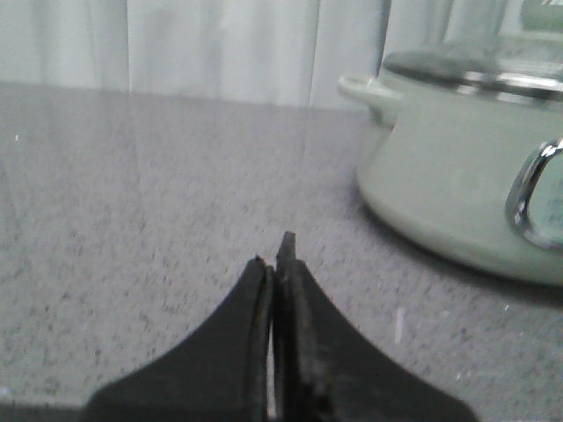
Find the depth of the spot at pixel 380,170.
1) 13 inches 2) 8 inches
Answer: 1) 13 inches
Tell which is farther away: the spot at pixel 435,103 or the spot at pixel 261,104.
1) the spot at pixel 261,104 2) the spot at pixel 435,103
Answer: 1) the spot at pixel 261,104
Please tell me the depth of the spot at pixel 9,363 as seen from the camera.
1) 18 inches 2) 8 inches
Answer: 2) 8 inches
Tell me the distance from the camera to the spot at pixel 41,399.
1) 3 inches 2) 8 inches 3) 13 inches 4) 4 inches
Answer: 2) 8 inches
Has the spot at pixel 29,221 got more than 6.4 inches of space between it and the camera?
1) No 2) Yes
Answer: 2) Yes
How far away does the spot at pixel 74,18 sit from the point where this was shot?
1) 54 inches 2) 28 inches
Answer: 2) 28 inches
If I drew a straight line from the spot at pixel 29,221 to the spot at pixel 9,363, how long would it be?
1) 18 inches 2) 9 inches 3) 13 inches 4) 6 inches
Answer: 4) 6 inches
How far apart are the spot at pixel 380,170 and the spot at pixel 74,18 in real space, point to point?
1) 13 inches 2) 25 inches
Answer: 2) 25 inches
